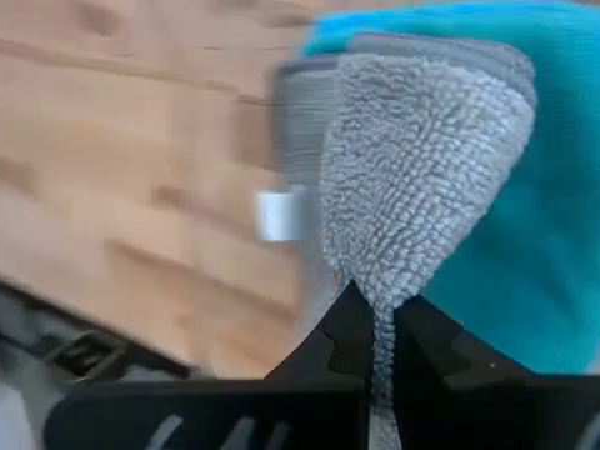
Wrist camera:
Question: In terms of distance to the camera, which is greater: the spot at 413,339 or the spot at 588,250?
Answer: spot at 588,250

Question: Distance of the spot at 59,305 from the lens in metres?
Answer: 0.402

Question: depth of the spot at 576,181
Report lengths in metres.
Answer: 0.137

